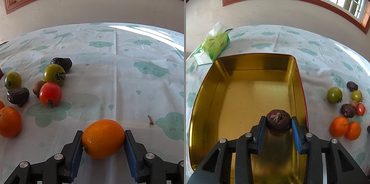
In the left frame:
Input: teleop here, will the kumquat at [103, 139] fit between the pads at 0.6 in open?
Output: nope
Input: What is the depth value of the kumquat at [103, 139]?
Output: 3.8 in
